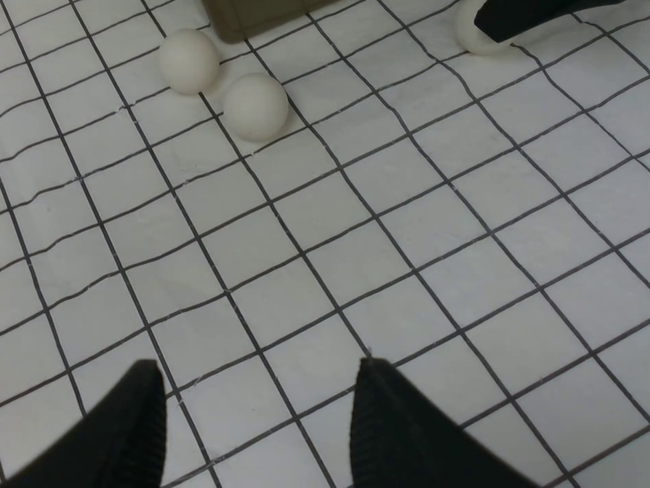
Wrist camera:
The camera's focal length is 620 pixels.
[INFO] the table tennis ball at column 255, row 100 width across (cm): 4.0
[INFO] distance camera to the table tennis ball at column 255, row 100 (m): 0.373
